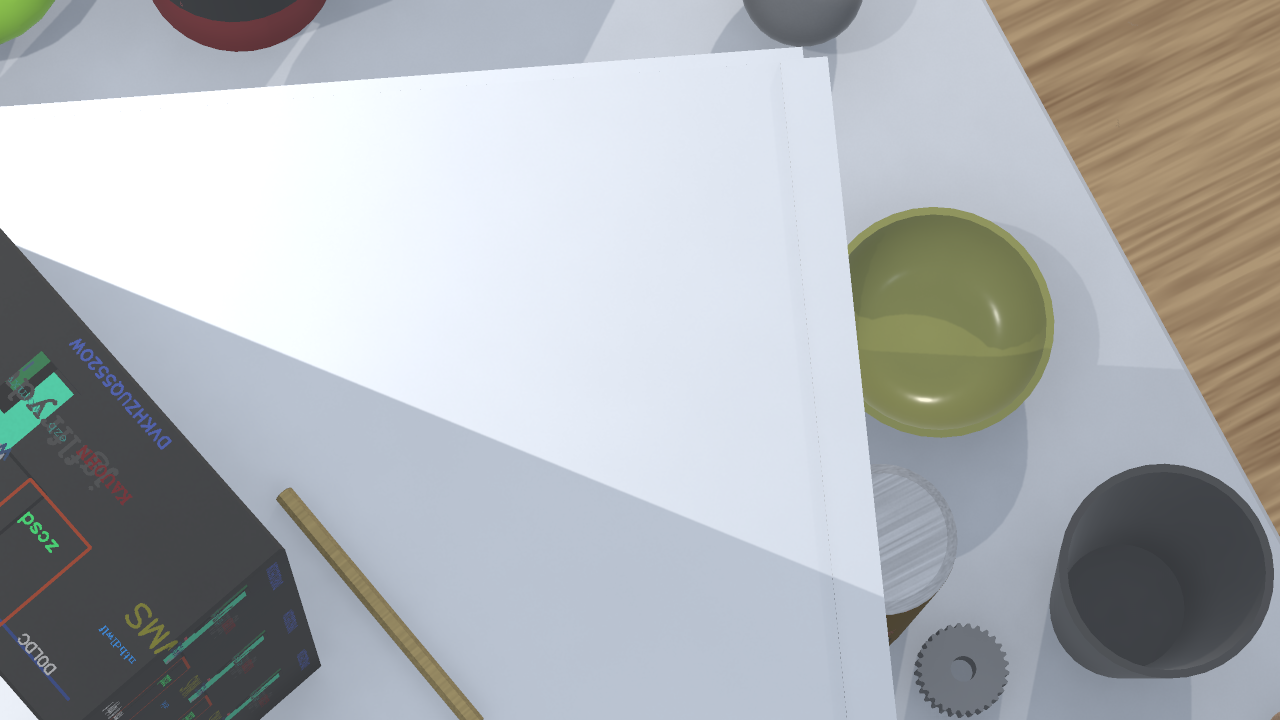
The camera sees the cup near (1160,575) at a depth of 1.43 m.
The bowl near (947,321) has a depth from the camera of 1.45 m.
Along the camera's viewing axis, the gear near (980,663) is 1.41 m out.
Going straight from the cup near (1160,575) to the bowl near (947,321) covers 0.13 m.
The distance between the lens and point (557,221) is 1.03 m.
